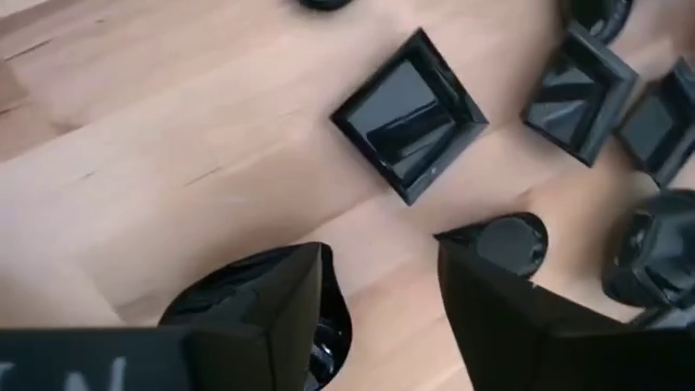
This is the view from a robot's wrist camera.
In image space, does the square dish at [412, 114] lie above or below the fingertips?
The square dish at [412, 114] appears above the fingertips in the photo.
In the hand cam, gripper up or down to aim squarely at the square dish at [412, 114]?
It's up.
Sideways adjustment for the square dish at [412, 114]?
My estimate is 2.2 centimetres right.
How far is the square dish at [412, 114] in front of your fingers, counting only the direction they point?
9.4 centimetres or so.
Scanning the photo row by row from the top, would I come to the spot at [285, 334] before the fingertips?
No.
